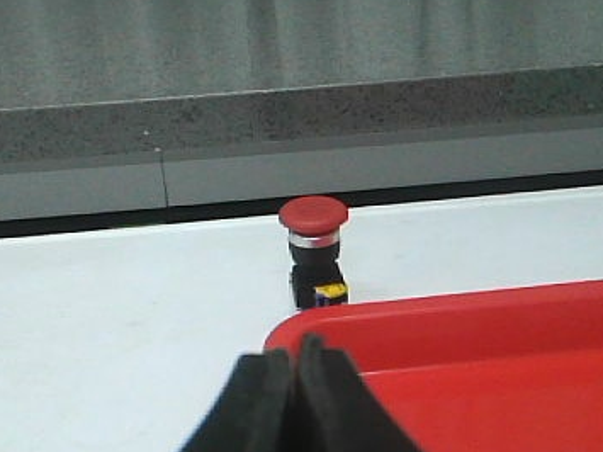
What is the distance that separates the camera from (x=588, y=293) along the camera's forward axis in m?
0.45

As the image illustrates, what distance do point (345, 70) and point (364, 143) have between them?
59 millimetres

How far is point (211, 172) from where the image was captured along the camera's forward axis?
2.051 feet

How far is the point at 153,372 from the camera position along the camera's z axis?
1.506 ft

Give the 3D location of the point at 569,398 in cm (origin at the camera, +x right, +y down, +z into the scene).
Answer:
(13.3, 8.5, 41.8)

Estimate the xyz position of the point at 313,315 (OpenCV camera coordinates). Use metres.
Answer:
(0.006, 0.047, 0.444)

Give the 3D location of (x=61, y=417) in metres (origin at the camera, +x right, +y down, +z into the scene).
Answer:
(-0.123, 0.098, 0.428)

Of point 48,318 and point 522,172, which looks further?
point 522,172

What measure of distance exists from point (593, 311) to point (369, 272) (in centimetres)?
14.9

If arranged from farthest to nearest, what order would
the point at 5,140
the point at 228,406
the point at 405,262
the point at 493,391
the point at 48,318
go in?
the point at 5,140 > the point at 405,262 > the point at 48,318 > the point at 493,391 > the point at 228,406

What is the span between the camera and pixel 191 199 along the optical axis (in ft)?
2.08

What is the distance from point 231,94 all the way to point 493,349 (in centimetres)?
26.6

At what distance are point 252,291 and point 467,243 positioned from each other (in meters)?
0.15

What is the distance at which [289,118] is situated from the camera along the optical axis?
1.986ft

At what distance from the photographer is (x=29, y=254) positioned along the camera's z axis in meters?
0.60

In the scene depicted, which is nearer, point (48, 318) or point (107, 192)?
point (48, 318)

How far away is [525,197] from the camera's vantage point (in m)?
0.64

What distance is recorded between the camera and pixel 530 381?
1.418 ft

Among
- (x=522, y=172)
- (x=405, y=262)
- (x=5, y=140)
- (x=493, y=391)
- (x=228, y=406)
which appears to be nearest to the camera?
(x=228, y=406)

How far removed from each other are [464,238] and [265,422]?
498 millimetres

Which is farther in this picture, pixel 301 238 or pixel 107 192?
pixel 107 192

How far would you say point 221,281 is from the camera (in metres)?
0.55

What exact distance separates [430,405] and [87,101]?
0.33 meters
